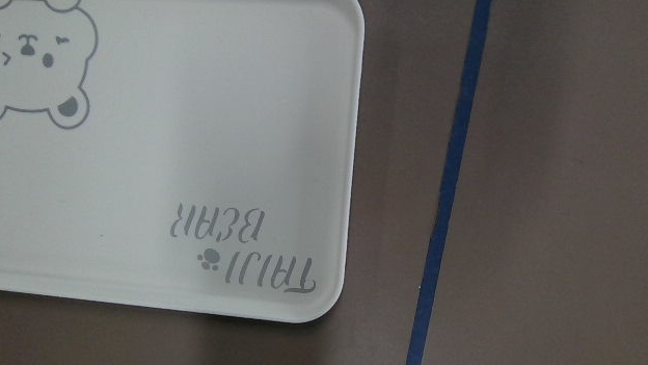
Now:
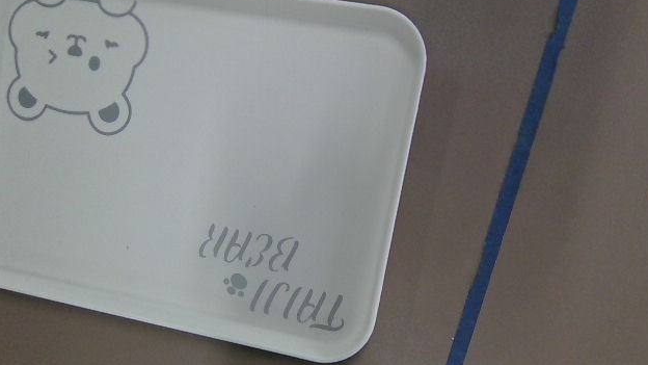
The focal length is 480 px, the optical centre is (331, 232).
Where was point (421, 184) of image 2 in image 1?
[373, 143]
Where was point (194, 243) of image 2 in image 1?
[165, 224]
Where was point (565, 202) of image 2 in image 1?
[510, 145]
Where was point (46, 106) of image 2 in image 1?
[6, 107]
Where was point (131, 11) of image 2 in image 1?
[77, 6]
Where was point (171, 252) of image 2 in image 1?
[144, 235]
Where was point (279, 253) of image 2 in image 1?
[247, 224]
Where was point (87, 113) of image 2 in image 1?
[47, 110]
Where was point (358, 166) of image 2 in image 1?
[312, 133]
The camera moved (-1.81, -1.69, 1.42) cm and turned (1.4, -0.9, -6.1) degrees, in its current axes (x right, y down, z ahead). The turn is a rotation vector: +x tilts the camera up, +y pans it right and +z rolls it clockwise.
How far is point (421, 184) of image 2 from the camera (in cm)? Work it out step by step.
Match in image 1: (373, 143)
Lens distortion: small
Without the rotation = (373, 143) rotated by (-1.4, 0.9, 6.1) degrees = (389, 160)
Disparity in x = 389 − 421 = -32 px
Pixels from centre = 389 − 331 = 58 px
Depth = (focal length × move right − pixels from centre × move ahead) ÷ disparity = (480 × (-1.81) − 58 × 1.42) ÷ (-32) = (-868.8 − 82.36) ÷ (-32) = -951.16 ÷ (-32) = 29.7 cm
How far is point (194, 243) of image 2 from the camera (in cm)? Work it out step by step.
Match in image 1: (165, 224)
Lens distortion: small
Without the rotation = (165, 224) rotated by (-1.4, 0.9, 6.1) degrees = (175, 219)
Disparity in y = 219 − 243 = -24 px
Pixels from centre = 219 − 232 = -13 px
Depth = (focal length × move down − pixels from centre × move ahead) ÷ disparity = (480 × (-1.69) − (-13) × 1.42) ÷ (-24) = (-811.2 − (-18.46)) ÷ (-24) = -792.74 ÷ (-24) = 33.0 cm
